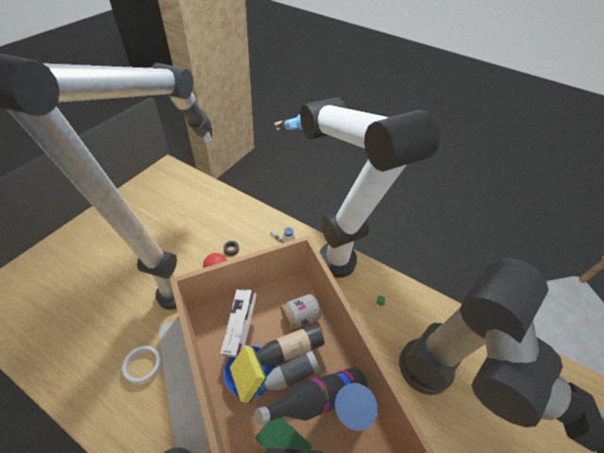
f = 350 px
depth of the box at (239, 323)
[A] 685cm
[B] 181cm
[C] 93cm
[D] 352cm
C
depth of the jar at (300, 311)
[A] 98cm
[B] 47cm
[C] 201cm
[D] 415cm
A
depth of the coaster at (356, 407)
[A] 22cm
[B] 42cm
[C] 78cm
[D] 145cm
C
